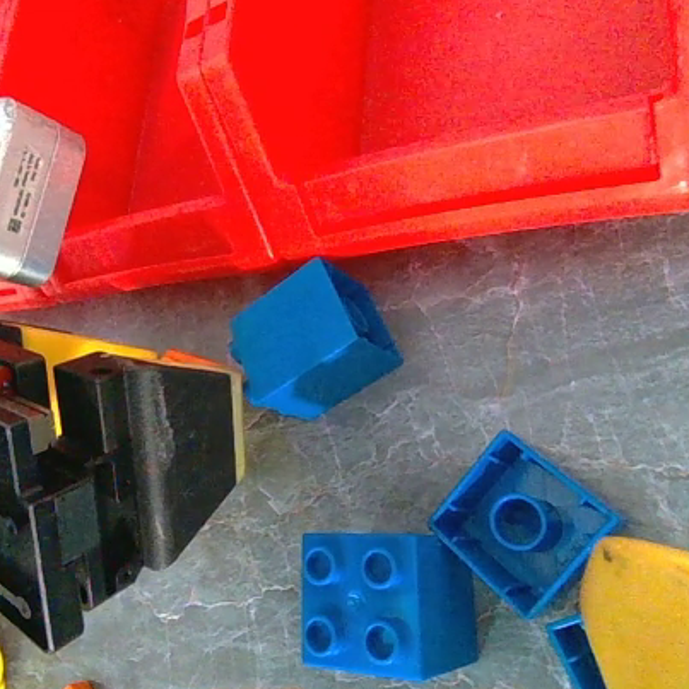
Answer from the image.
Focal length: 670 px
Which side of the frame, right or left, would you cut away to lose the blue block at x=385, y=599 while keeping the blue brick at x=518, y=520? Left.
If a vertical line is drawn on the image halfway between the blue block at x=385, y=599 and the blue brick at x=518, y=520, is the blue brick at x=518, y=520 to its right or left? Right.
